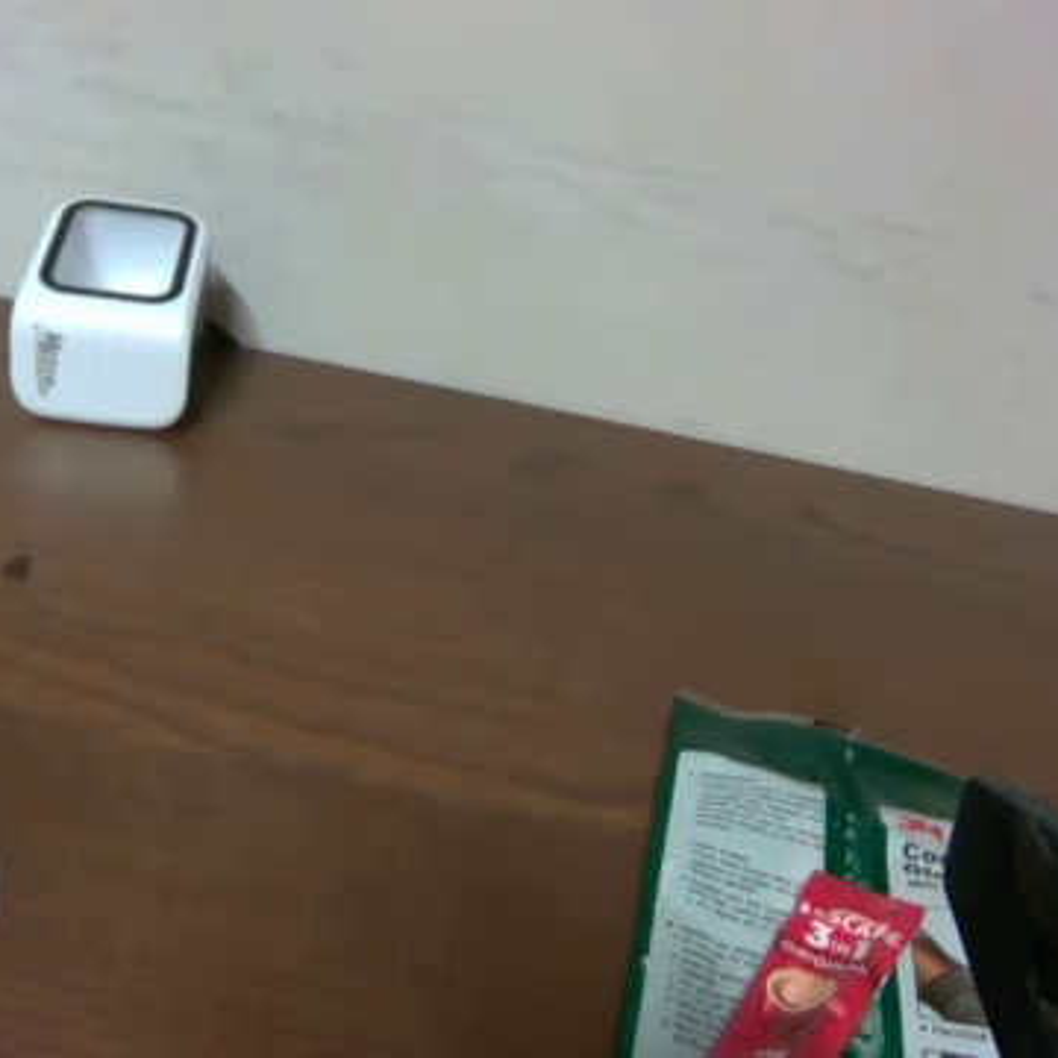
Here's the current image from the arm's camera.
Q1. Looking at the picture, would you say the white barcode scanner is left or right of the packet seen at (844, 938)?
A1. Left

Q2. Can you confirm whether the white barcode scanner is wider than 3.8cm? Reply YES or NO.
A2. YES

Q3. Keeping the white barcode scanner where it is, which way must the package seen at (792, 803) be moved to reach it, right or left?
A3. Left

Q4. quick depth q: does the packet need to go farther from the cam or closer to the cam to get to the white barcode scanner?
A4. Farther

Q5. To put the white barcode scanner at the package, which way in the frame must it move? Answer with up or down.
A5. Down

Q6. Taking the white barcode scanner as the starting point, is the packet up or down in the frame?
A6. Down

